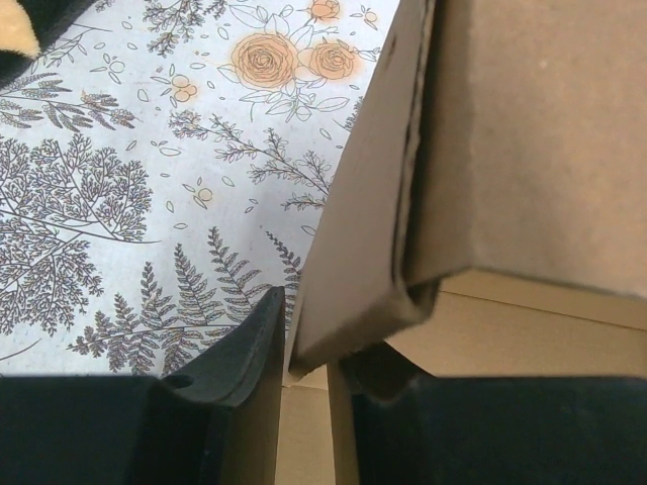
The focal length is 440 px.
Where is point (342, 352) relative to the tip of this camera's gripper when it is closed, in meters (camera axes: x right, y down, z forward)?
(0.009, 0.002, -0.060)

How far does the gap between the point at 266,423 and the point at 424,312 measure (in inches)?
2.43

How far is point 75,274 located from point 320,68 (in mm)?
180

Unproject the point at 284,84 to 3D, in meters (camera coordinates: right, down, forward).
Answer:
(-0.023, -0.094, 0.258)

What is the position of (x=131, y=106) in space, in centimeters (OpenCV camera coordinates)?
(-10.8, -7.6, 24.1)

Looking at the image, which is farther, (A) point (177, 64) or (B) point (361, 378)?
(A) point (177, 64)

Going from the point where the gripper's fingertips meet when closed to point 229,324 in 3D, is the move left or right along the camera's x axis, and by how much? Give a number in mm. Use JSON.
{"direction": "left", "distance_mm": 41}

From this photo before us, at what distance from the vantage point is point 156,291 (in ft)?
0.705

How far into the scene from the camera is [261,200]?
0.235 meters

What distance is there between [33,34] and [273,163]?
0.502ft

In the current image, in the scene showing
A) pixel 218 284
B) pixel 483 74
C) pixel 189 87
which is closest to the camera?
pixel 483 74

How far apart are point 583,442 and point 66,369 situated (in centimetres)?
22.3

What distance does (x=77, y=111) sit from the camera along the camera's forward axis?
236 millimetres

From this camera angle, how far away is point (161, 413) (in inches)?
1.60

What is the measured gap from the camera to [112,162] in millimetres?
230

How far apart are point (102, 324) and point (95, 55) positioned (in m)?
0.155

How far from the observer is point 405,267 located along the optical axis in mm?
62

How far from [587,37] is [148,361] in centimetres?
20.6

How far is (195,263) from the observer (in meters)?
0.221

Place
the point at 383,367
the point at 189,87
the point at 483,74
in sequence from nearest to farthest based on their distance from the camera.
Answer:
the point at 483,74
the point at 383,367
the point at 189,87

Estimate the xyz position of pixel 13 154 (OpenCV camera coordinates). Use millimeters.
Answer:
(-164, -47, 224)

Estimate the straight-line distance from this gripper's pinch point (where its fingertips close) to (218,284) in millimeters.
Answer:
85

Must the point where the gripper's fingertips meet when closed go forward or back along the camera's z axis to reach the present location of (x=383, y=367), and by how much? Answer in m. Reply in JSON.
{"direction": "back", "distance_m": 0.064}

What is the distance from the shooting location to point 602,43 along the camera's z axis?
6.3 cm

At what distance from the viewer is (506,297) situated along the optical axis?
9.26 inches

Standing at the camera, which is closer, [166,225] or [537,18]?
[537,18]
